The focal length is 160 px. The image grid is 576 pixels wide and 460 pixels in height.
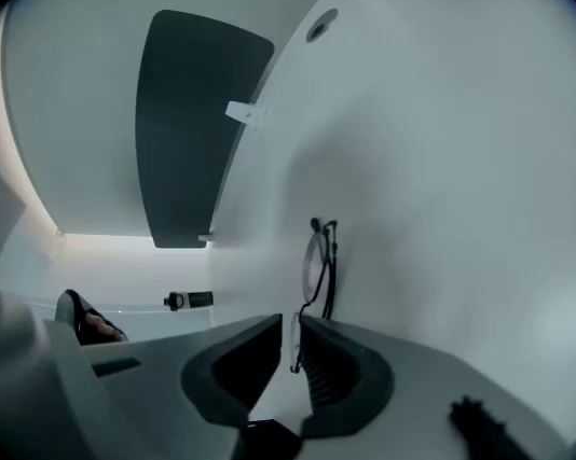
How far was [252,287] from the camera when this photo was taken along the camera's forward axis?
0.877ft

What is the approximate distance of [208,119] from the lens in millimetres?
309

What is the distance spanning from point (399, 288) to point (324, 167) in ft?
0.374

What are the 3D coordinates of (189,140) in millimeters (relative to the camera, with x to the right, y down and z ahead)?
(-238, -216, 334)

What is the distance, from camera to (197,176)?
42.6 centimetres

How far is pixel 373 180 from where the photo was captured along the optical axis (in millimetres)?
101

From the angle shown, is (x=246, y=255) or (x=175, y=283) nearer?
(x=246, y=255)

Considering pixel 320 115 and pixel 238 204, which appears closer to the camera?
pixel 320 115

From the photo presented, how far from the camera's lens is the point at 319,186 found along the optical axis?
14.5 cm

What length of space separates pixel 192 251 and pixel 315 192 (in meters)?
0.971

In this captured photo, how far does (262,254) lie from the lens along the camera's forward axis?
23.8 centimetres

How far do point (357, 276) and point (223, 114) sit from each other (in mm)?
408

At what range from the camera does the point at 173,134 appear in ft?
1.001

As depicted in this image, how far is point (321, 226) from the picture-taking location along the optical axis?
14.0cm

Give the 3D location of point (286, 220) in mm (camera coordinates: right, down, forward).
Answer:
(-2, -11, 188)

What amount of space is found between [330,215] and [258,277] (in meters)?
0.167
